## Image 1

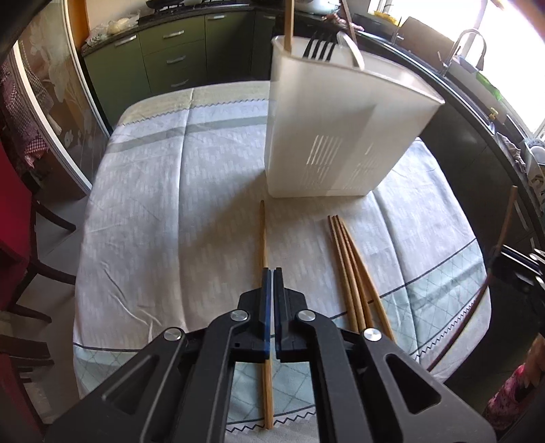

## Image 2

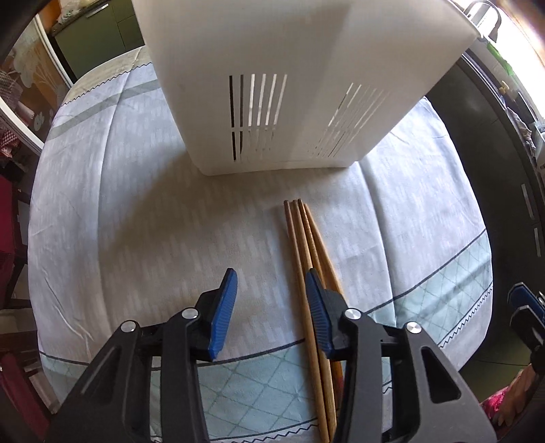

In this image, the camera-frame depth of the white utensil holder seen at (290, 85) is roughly 7.5 centimetres.
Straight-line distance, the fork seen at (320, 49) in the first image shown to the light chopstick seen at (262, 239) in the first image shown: 18.5 centimetres.
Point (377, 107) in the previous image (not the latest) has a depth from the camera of 12.0 centimetres.
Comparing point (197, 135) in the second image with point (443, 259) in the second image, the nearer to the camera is point (197, 135) in the second image.
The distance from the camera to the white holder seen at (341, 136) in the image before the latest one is 15.0 centimetres.
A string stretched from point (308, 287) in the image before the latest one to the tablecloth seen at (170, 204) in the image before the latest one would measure 17.0 centimetres.
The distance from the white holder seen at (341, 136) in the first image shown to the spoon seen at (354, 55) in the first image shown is 7.3 centimetres.
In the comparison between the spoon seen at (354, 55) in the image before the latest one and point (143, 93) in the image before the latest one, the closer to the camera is the spoon seen at (354, 55) in the image before the latest one.
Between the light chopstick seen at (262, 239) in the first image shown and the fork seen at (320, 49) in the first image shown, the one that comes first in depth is the fork.
